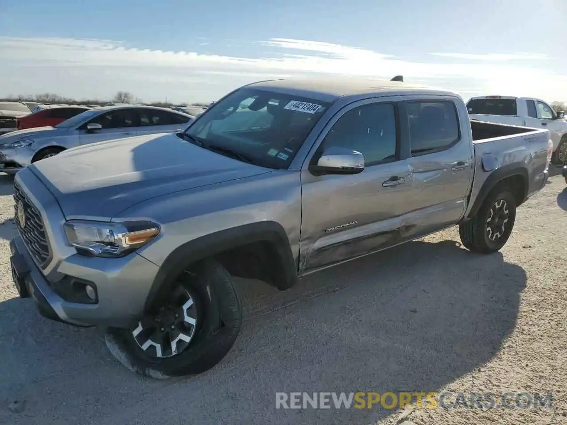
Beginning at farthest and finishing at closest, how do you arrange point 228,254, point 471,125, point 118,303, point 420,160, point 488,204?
point 471,125 > point 488,204 > point 420,160 > point 228,254 > point 118,303

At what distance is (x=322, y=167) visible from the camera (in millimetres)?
3555

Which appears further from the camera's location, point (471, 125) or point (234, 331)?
point (471, 125)

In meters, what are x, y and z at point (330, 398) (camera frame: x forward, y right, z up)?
(3.11, 0.30, -1.17)

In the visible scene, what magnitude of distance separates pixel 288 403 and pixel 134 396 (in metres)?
0.94

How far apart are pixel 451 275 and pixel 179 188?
127 inches

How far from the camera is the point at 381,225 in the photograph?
4230 millimetres

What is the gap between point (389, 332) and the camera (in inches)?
154

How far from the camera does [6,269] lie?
15.5 ft

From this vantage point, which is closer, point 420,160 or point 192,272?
point 192,272

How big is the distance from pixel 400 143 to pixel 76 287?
2832 millimetres

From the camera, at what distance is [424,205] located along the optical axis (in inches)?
180

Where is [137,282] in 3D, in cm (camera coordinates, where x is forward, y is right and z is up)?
(287, -85, -41)

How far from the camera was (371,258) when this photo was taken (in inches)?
215

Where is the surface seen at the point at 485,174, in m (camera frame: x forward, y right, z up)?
(5.19, 2.11, 0.40)

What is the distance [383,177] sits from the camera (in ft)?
13.5

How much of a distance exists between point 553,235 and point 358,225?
3.99 m

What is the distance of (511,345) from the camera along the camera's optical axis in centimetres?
384

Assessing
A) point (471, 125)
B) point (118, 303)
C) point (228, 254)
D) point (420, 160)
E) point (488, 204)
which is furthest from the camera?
point (471, 125)

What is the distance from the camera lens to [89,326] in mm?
3053

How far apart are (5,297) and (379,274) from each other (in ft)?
11.2

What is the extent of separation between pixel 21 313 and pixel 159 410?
165cm

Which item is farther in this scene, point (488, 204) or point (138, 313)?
point (488, 204)
